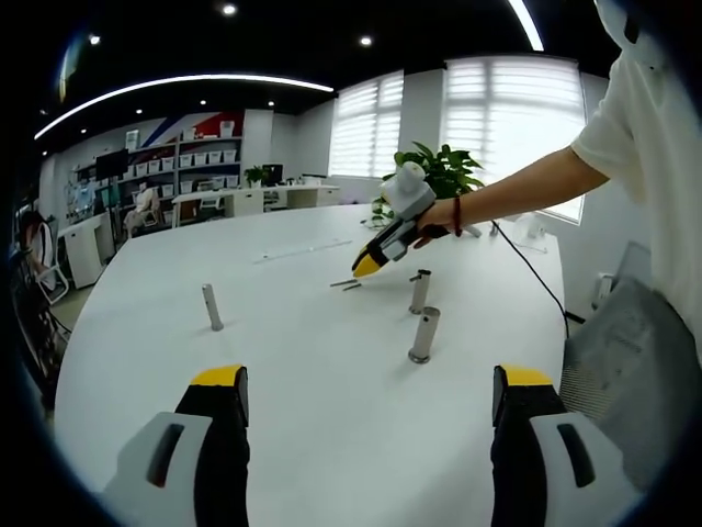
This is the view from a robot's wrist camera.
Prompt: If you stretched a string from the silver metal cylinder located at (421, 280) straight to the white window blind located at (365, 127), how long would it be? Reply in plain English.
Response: ~3.755 meters

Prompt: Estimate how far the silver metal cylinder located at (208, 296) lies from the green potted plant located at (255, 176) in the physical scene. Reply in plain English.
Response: 3.300 meters

